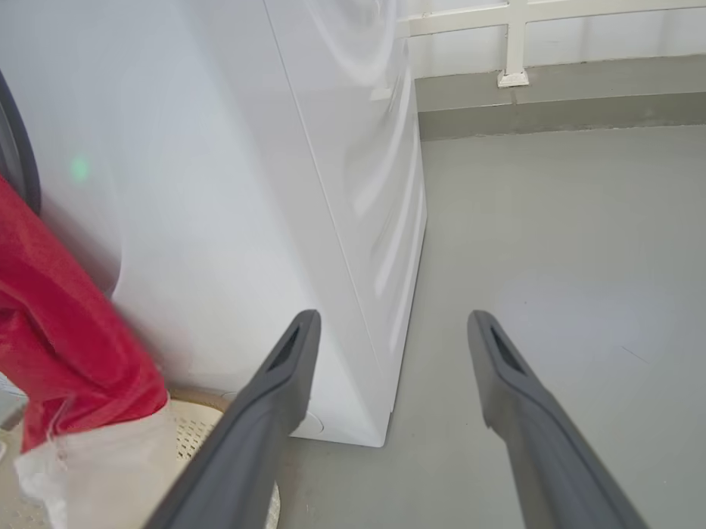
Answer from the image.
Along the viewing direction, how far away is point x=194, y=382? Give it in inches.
13.5 in
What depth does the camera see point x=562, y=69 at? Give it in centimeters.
85.0 cm
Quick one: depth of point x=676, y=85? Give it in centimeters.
68.8 cm
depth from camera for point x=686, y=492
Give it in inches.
11.5 in
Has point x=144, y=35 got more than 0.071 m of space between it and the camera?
Yes
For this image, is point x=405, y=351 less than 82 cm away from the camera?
Yes
